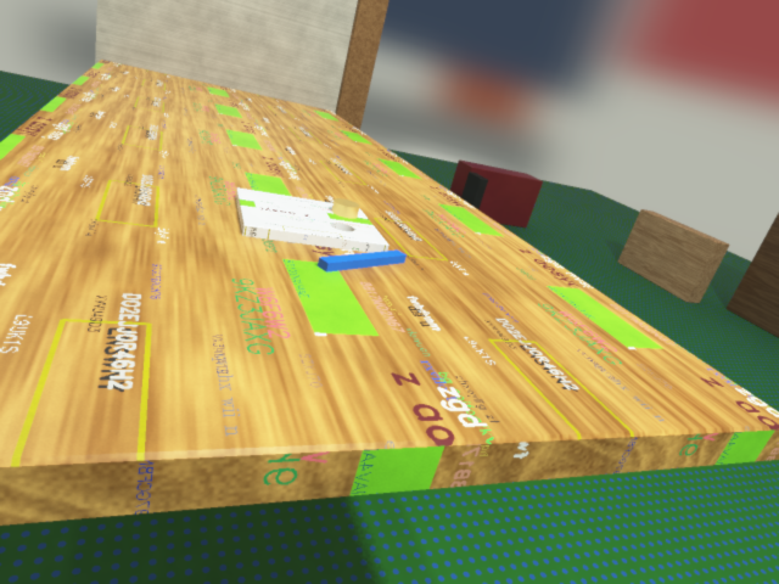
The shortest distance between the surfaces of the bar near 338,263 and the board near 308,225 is 0.007 metres.
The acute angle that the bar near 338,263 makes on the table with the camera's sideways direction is 45°.
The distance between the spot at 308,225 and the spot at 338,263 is 0.070 metres.
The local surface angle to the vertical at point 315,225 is 90°.
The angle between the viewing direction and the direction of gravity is 68°.
